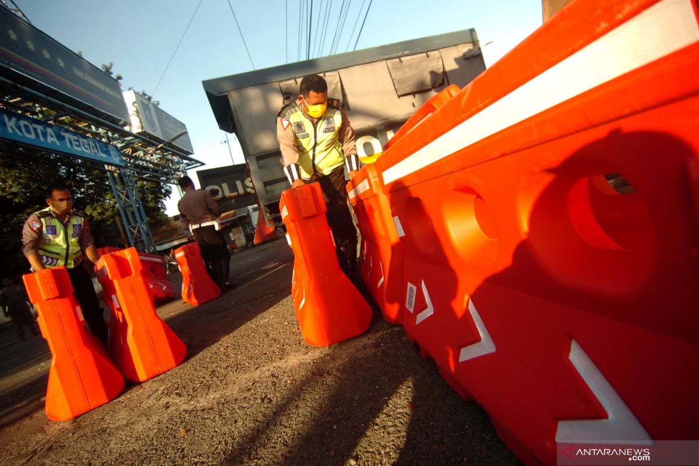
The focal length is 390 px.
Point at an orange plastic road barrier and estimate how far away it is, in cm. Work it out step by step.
Location: (320, 272)
Edges: (296, 189), (338, 341)
Span in pixels = √((338 - 296)² + (341 - 189)²) = 158 px
Actual span ≈ 94.7 cm
Distance from the camera = focal length × actual span / span in pixels = 390 × 94.7 / 158 = 233.8 cm
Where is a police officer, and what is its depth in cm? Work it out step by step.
Location: (321, 157)
Edges: (302, 79), (353, 279)
Span in pixels = √((353 - 302)² + (279 - 79)²) = 206 px
Actual span ≈ 157.8 cm
Distance from the camera = focal length × actual span / span in pixels = 390 × 157.8 / 206 = 298.7 cm
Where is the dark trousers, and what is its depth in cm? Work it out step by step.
Location: (339, 219)
Edges: (332, 170), (350, 278)
Span in pixels = √((350 - 332)² + (278 - 170)²) = 109 px
Actual span ≈ 88.1 cm
Distance from the camera = focal length × actual span / span in pixels = 390 × 88.1 / 109 = 315.2 cm
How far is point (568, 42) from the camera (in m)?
1.020
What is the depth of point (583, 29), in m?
0.995
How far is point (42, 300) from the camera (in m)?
2.347
